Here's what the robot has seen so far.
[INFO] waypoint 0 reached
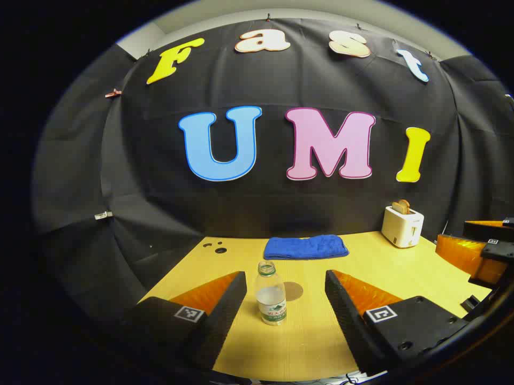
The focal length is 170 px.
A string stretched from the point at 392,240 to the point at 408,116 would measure 0.636 meters.
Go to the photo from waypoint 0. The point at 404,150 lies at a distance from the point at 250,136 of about 0.640 meters.
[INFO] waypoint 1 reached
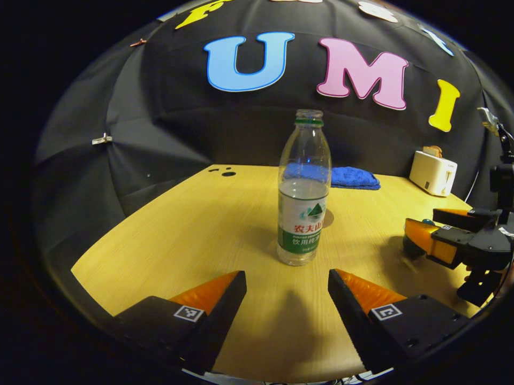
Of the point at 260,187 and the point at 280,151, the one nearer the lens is the point at 260,187.
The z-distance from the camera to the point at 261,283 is 0.195 meters.
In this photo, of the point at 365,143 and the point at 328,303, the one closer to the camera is the point at 328,303.
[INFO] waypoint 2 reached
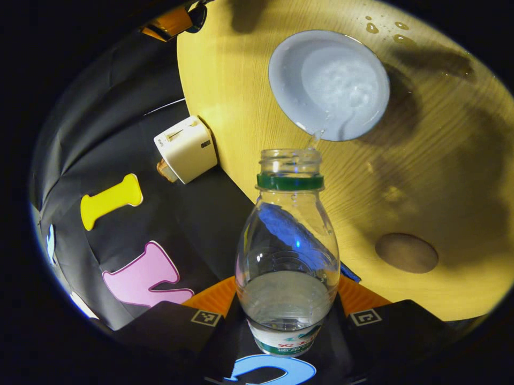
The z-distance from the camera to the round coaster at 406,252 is 0.146 meters.
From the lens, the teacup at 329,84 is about 0.077 meters away.
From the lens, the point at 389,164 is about 0.113 meters away.
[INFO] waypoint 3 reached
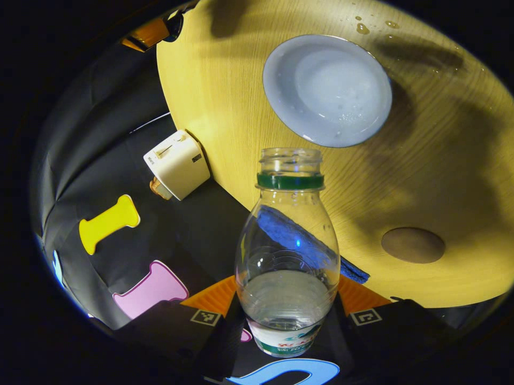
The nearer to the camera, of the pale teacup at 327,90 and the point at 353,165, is the pale teacup at 327,90.
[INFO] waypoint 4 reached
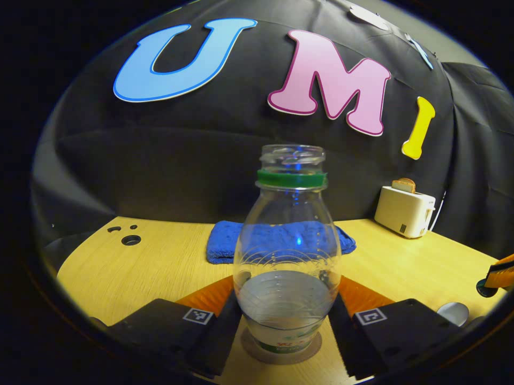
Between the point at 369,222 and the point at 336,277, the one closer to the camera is the point at 336,277.
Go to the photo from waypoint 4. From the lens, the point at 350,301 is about 0.070 meters away.
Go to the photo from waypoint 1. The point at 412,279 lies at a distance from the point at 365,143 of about 0.539 meters.
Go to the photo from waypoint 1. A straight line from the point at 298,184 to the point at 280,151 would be 0.463 meters long.
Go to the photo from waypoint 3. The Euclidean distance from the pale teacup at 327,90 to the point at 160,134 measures 0.460 meters.
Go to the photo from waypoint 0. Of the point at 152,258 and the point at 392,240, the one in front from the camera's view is the point at 392,240.
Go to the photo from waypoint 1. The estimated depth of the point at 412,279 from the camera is 0.139 meters.
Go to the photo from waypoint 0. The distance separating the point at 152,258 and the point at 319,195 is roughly 0.868 meters.
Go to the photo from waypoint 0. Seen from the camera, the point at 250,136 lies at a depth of 0.581 meters.
